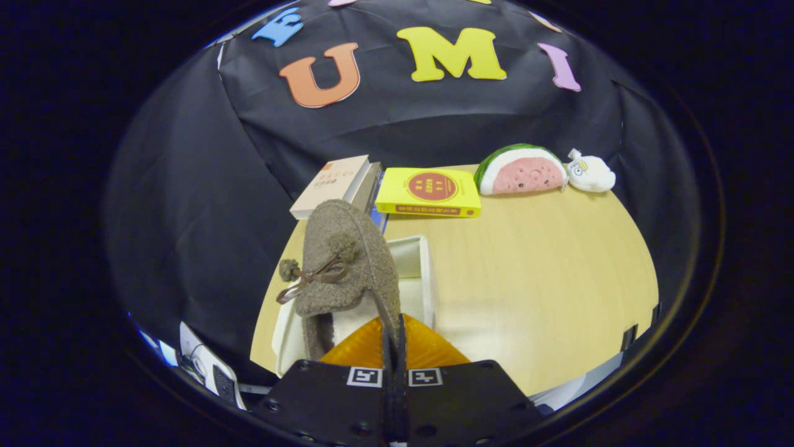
Input: Suppose the yellow book doesn't move. Would the white storage box at pixel (409, 249) have to travel farther from the camera or closer to the camera to reach it?
Output: farther
Input: Look at the watermelon plush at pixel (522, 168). Is the white storage box at pixel (409, 249) farther from the camera than that, or closer?
Output: closer
Input: On screen, must the watermelon plush move down or up to reach the white storage box at pixel (409, 249)?
Output: down
